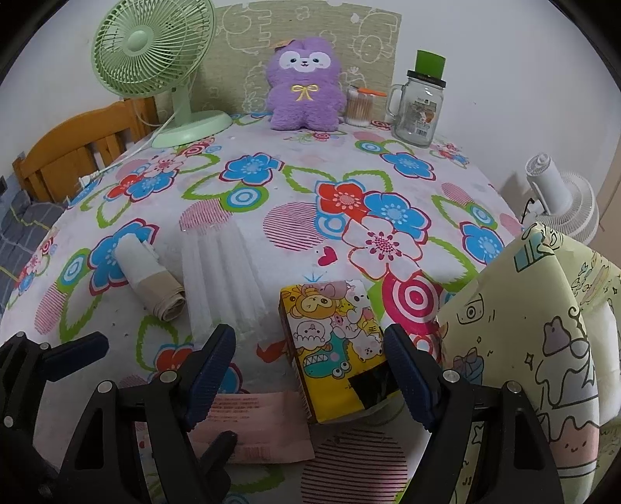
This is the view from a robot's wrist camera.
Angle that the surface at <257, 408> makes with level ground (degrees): 10
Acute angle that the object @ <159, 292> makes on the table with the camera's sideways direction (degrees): 37
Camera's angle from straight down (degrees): 43
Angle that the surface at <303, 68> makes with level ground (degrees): 46
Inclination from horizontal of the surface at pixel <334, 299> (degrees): 4
